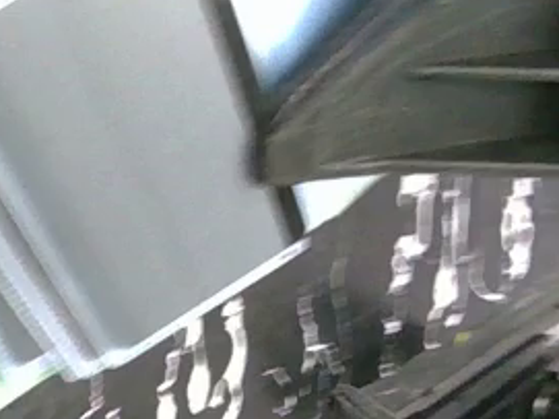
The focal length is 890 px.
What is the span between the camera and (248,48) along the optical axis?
18.1 centimetres

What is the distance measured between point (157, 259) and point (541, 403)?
0.331 m

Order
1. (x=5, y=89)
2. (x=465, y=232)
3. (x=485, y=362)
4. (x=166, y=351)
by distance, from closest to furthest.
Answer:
(x=5, y=89), (x=166, y=351), (x=465, y=232), (x=485, y=362)

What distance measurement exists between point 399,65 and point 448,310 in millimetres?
223

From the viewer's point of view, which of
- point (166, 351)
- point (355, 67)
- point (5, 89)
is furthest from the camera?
point (166, 351)

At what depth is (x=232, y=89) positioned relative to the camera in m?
0.182

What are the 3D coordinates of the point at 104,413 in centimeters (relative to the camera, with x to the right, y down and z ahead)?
(-4.8, 5.5, 23.5)

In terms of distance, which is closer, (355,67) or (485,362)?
(355,67)

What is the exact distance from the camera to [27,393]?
21.3 cm

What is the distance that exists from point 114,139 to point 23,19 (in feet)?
0.097

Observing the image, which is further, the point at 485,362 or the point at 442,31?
the point at 485,362

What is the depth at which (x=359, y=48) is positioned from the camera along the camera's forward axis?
185mm

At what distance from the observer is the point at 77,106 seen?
167 millimetres

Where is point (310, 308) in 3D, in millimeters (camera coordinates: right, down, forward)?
(10, 34, 306)

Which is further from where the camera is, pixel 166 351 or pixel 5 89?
pixel 166 351

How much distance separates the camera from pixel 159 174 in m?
0.183

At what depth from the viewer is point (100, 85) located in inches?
6.61

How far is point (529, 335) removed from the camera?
0.464 meters

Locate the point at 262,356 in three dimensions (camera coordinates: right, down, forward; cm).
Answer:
(-0.6, 4.8, 28.9)

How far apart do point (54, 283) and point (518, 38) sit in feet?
0.351

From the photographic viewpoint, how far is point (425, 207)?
1.173 feet

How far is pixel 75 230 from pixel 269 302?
0.116m

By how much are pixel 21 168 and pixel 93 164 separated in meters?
0.014
